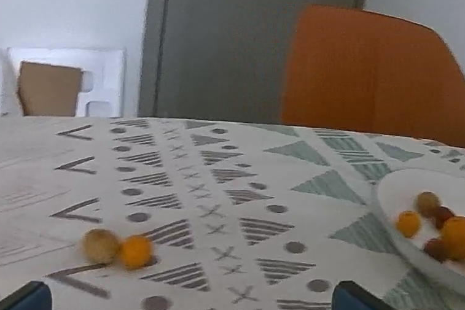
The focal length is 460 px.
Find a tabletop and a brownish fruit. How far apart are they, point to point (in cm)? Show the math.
Tabletop: pixel (217, 259), depth: about 35.7 cm
Brownish fruit: pixel (101, 245), depth: about 32.8 cm
Gap across the image: about 8.8 cm
Depth gap = 35.7 - 32.8 = 2.9 cm
Total distance = sqrt(gap across the image^2 + depth gap^2) = sqrt(8.8^2 + 2.9^2) = 9.3 cm
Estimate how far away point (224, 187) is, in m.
0.45
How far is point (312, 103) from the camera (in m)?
0.81
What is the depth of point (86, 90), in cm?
173.9
